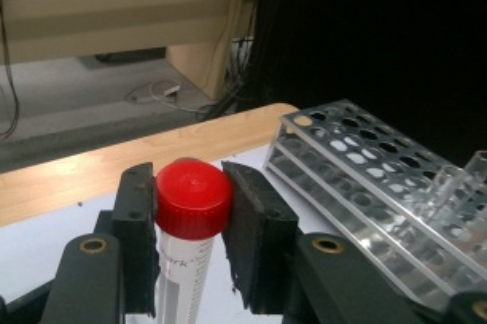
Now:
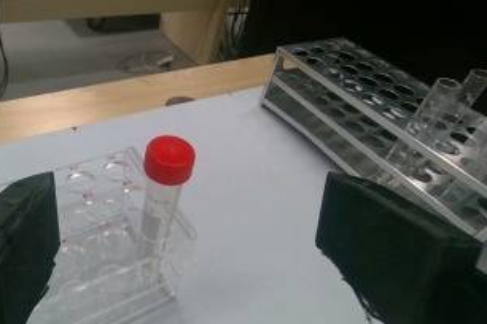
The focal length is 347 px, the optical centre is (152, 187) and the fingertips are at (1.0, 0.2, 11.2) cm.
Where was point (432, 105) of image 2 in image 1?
[437, 189]
